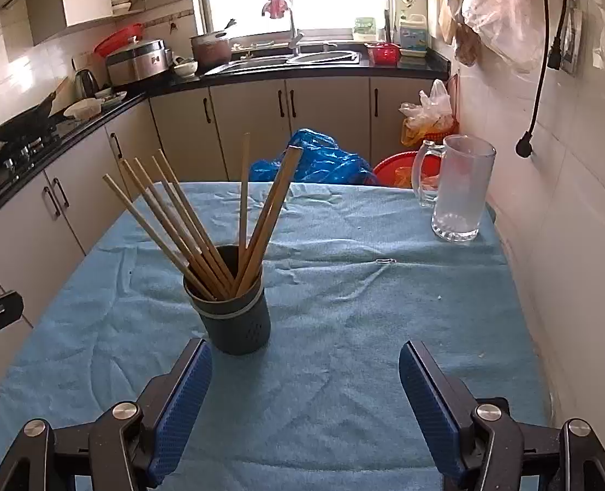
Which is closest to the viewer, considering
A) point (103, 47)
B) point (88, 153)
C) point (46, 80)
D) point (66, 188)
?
point (66, 188)

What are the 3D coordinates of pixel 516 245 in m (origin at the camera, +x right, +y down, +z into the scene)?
(0.488, -0.004, 0.653)

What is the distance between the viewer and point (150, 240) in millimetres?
551

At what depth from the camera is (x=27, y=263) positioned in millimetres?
869

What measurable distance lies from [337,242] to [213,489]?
0.376 m

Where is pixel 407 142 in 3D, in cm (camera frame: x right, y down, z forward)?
(40.0, -39.7, 120.3)

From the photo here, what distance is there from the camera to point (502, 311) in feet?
1.247

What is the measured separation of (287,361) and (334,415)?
84mm

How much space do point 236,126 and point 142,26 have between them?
3.650 feet

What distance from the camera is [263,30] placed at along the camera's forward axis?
175.7cm

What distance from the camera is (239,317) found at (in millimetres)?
323

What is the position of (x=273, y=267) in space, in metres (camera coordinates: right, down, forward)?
(-0.041, 0.031, 0.478)

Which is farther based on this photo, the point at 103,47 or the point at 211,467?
the point at 103,47

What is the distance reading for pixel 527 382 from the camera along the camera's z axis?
29.7cm

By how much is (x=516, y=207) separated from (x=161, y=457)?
2.624ft

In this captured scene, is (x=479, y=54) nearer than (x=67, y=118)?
Yes

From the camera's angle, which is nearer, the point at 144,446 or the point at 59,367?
the point at 144,446

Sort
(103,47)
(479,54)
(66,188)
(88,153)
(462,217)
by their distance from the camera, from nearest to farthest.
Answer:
(462,217), (479,54), (66,188), (88,153), (103,47)

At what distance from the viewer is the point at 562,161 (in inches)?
17.53

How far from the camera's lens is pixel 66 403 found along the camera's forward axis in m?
0.309

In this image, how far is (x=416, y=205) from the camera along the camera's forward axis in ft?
1.883

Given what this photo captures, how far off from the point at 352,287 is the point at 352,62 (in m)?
1.277

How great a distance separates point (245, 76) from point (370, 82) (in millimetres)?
558
